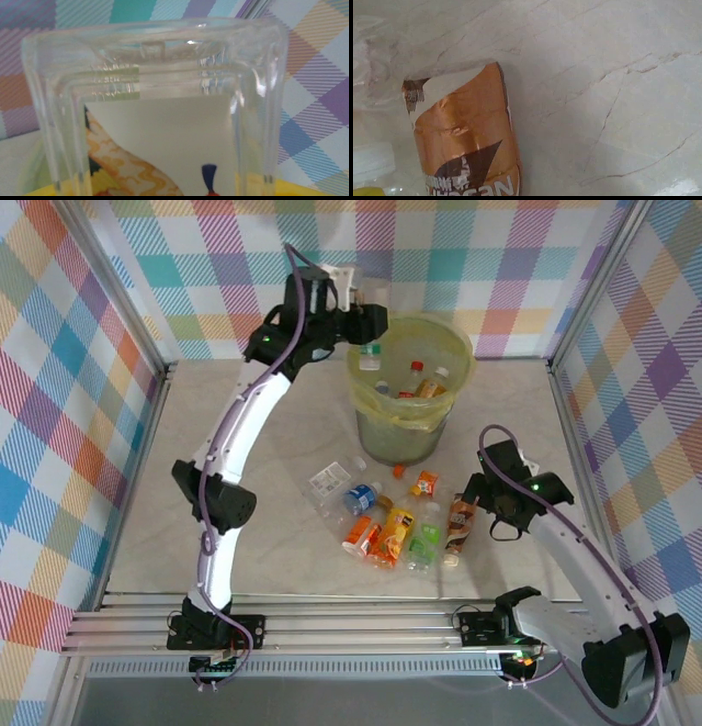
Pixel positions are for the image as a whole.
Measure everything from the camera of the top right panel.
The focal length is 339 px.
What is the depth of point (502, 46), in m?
0.234
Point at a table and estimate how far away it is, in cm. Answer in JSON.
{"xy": [666, 40], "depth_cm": 22.8}
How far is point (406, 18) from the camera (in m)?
0.237
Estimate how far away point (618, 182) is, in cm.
22.9
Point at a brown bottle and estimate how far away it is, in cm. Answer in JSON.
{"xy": [468, 161], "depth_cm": 17.4}
